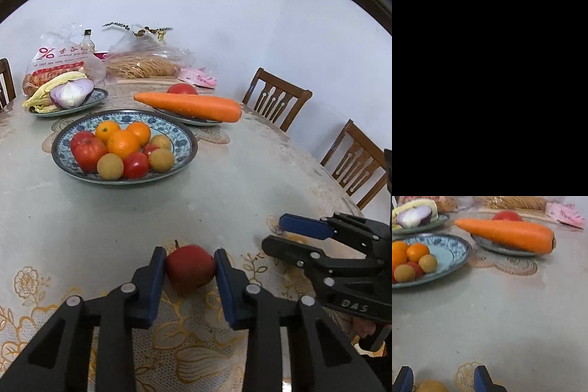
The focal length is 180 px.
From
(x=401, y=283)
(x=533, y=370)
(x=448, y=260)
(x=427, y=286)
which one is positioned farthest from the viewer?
(x=448, y=260)

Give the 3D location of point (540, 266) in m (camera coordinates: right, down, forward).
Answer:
(0.082, -0.045, 0.276)

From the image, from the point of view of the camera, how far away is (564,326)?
176 millimetres

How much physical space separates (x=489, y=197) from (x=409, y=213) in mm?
339

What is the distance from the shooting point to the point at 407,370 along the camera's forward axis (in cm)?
9.4

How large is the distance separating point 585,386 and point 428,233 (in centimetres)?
33.2

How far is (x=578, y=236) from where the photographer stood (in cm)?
48.2

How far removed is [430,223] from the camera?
40.3 cm

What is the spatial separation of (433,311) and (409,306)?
0.028 m

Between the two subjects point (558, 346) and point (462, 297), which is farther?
point (462, 297)

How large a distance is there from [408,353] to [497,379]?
0.250 ft

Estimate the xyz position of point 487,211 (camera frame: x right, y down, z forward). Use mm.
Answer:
(8, -287, 576)

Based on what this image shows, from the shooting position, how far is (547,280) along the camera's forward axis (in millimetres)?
245

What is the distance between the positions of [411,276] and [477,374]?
133 millimetres

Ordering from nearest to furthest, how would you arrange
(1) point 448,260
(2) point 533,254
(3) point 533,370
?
(3) point 533,370 < (1) point 448,260 < (2) point 533,254

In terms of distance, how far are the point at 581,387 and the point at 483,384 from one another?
91mm

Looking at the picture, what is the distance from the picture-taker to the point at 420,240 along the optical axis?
0.306 m

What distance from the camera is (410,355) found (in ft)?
0.426

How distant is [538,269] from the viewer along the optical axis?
10.54 inches

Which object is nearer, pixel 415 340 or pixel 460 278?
pixel 415 340

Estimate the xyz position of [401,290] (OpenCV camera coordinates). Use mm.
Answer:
(-108, -7, 201)

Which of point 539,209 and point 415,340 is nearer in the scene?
point 415,340
